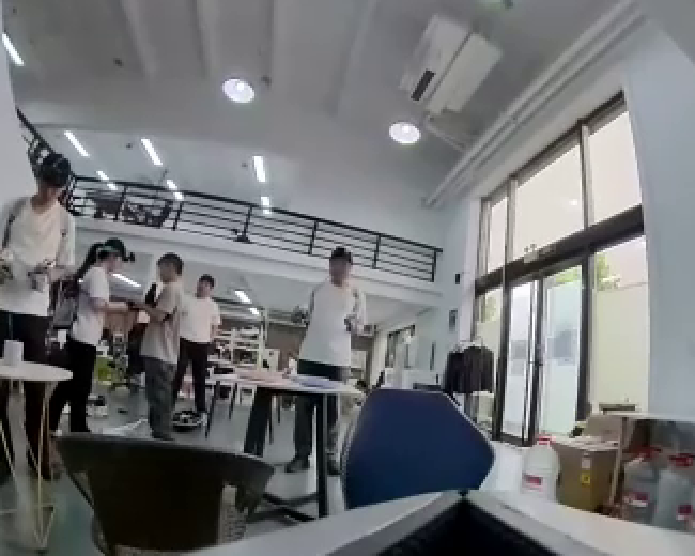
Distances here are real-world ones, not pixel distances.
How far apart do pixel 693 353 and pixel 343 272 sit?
2.800 meters

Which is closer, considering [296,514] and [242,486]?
[242,486]

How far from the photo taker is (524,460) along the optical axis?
174.3 cm

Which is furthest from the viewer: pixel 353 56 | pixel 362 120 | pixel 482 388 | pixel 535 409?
pixel 362 120

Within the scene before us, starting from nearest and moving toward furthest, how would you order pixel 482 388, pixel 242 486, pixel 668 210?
pixel 242 486 → pixel 668 210 → pixel 482 388

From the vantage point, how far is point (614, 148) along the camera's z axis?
3.027 m

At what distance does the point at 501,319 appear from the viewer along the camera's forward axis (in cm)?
442.0

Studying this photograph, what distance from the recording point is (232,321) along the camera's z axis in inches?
284.09

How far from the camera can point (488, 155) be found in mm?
5163

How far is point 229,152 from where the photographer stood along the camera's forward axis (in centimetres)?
708.3

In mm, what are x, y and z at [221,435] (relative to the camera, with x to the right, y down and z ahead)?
(-1440, 1605, 3347)

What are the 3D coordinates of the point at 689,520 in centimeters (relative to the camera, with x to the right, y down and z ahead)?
(169.5, 126.2, 74.2)

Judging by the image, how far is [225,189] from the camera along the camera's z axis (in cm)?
802.6

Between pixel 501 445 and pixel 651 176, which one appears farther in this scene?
pixel 501 445

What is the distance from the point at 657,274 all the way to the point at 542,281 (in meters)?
1.977

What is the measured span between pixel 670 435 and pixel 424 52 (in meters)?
5.448

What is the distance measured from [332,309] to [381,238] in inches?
177.18

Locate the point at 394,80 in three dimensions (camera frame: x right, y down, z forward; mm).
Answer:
(620, -3481, 5433)

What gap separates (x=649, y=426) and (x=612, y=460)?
0.455 meters

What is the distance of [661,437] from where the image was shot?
1.329 meters

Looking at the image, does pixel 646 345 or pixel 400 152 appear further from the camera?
pixel 400 152

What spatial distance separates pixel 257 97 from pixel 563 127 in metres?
5.709

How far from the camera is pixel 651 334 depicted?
70.63 inches
